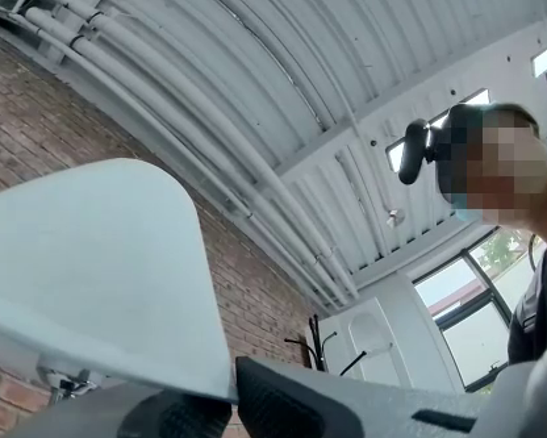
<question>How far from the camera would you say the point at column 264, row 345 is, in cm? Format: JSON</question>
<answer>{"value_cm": 90.9}</answer>
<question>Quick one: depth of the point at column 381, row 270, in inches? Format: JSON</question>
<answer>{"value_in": 98.7}</answer>
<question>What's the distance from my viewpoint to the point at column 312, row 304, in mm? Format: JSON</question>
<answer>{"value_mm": 2081}</answer>
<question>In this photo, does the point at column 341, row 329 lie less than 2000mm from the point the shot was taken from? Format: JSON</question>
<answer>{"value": true}</answer>
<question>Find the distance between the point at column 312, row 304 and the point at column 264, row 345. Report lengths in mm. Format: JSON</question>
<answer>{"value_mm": 1293}</answer>
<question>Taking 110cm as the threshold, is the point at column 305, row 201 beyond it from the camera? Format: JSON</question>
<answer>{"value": true}</answer>
